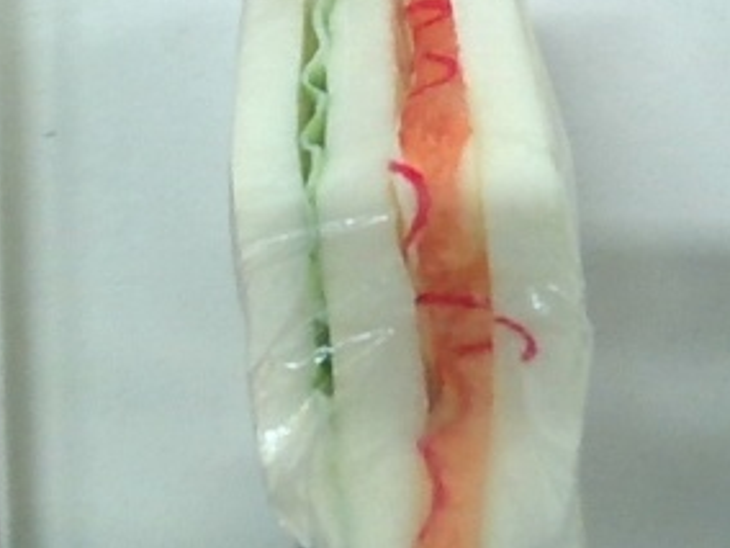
Q: Depth reading at the spot at pixel (276, 75)? Reply in plain English.
A: About 14.0 centimetres from the camera.
Q: how far between the spot at pixel (361, 456) and the spot at pixel (178, 304)
Reply in plain English.
A: It's about 16.7 centimetres.
Q: Looking at this photo, what's the depth of the spot at pixel (497, 81)? Reply in plain English.
A: 12.9 centimetres from the camera.
Q: 7 centimetres: is the spot at pixel (458, 400) farther than that from the camera?
A: yes
Q: How far into the scene is the spot at pixel (122, 315), counting from the camera? Reply in plain English.
A: Maybe 28.1 centimetres.
Q: From this vantage point, how far off is the spot at pixel (178, 304)? Reply in plain English.
A: About 27.9 centimetres.
Q: Roughly how far is the spot at pixel (276, 75) from the spot at pixel (122, 315) in the actual scene? Reply in plain English.
A: Approximately 15.6 centimetres.
Q: distance from camera to the spot at pixel (361, 456)? Reply in plain English.
A: The camera is 12.0 centimetres from the spot at pixel (361, 456).
